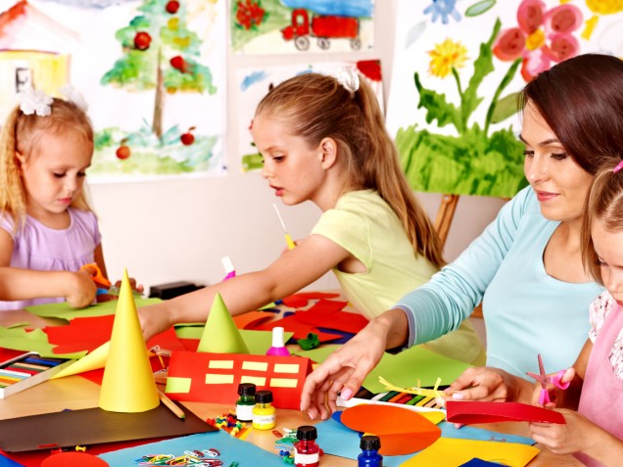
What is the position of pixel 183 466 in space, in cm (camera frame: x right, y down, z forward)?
(-16, 28, 113)

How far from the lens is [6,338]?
1727mm

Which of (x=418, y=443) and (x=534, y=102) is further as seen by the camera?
(x=534, y=102)

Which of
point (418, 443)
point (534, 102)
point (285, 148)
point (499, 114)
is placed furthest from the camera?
point (499, 114)

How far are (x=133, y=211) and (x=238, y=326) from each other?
1694mm

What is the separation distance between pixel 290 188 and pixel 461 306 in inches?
20.0

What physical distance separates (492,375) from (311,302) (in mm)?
769

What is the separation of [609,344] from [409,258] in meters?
0.69

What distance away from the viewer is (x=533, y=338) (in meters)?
1.60

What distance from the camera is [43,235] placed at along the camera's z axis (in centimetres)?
231

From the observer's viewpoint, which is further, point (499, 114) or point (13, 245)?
point (499, 114)

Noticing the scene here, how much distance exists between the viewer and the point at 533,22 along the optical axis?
2996 millimetres

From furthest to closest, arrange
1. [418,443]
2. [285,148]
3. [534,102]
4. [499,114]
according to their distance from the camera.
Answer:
[499,114], [285,148], [534,102], [418,443]

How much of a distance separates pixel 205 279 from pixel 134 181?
467 mm

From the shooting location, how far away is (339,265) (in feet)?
6.57

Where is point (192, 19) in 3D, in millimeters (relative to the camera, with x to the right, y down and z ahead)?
(-436, -786, 3413)

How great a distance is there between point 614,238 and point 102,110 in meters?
2.41

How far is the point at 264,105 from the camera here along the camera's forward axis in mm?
2052

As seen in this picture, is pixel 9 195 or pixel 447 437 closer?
pixel 447 437

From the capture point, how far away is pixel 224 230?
3.57 meters

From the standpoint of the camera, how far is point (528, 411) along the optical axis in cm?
111

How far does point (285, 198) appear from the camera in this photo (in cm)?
205

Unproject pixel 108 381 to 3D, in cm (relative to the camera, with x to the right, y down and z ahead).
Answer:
(-29, 21, 134)
